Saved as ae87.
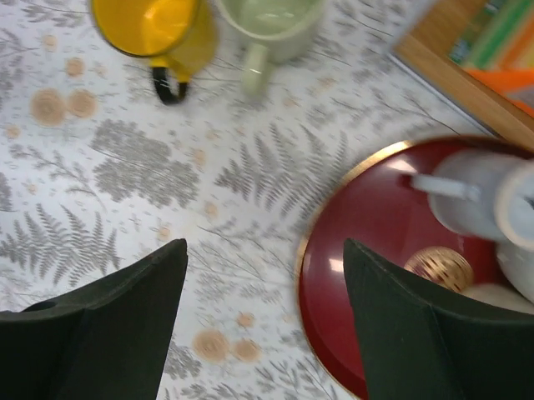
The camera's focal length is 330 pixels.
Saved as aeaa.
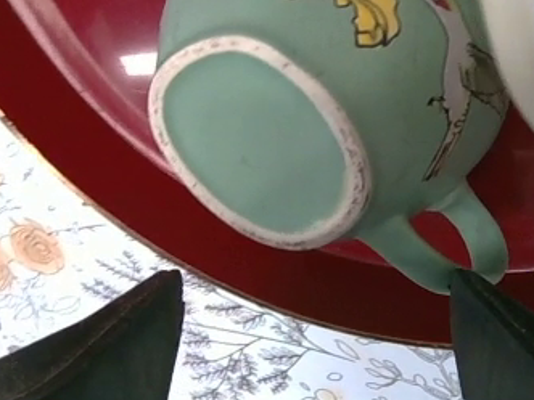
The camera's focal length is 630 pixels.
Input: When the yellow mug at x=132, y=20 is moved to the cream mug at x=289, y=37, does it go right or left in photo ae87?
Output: right
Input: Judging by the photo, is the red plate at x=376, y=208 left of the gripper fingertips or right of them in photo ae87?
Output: right
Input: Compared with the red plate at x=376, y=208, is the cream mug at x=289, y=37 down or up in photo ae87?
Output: up
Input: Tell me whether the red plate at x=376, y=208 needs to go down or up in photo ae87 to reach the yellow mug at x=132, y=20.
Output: up
